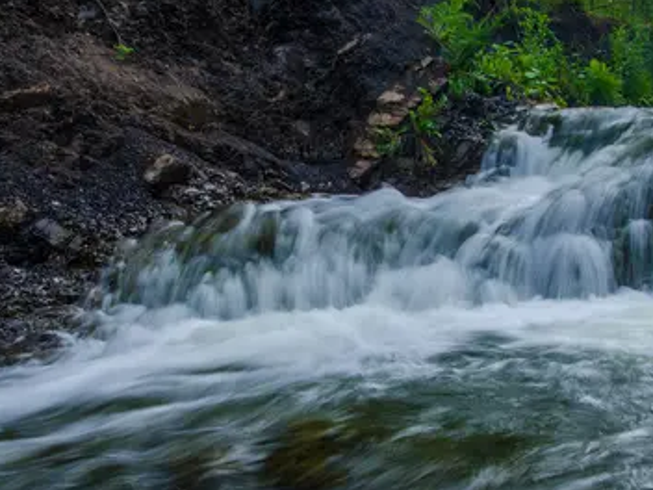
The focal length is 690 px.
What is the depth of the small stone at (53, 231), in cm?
502.3
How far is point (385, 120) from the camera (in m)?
7.418
